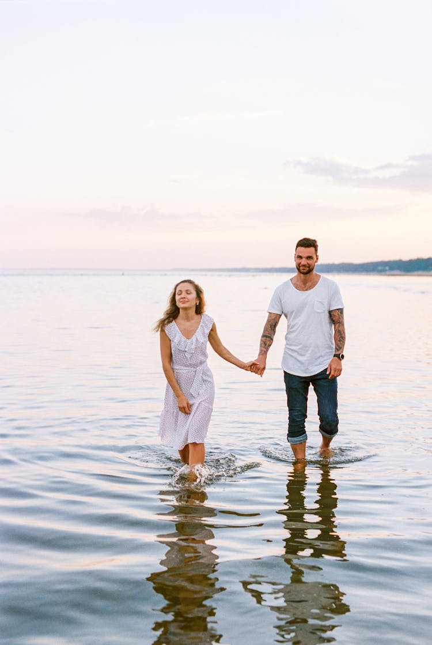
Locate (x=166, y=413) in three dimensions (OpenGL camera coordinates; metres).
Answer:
(-0.51, -0.94, -7.13)

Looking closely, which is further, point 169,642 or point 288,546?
point 288,546

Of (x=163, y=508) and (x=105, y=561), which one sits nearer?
(x=105, y=561)

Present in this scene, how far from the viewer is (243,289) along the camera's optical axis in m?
71.9

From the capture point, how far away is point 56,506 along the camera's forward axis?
19.7 ft

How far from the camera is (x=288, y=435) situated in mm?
7723

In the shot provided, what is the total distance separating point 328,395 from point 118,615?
4.15m

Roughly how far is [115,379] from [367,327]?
13.7 m

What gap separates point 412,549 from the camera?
5047 mm

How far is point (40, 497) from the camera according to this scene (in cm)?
624

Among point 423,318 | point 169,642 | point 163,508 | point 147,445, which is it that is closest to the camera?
point 169,642

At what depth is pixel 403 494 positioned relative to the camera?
21.0ft

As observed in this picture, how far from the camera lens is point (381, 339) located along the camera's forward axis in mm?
21156

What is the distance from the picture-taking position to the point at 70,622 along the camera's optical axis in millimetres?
3926

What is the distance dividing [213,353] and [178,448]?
38.5 ft

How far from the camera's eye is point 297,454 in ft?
25.3

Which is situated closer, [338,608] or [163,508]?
[338,608]

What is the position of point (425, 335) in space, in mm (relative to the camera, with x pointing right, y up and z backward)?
(6799, -412, -22469)

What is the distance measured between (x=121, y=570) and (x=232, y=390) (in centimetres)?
822

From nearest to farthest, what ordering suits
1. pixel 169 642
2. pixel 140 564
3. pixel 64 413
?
pixel 169 642, pixel 140 564, pixel 64 413

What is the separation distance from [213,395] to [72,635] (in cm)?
352

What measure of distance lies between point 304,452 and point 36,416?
414cm

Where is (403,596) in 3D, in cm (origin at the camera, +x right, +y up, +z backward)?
(116, -169, -427)
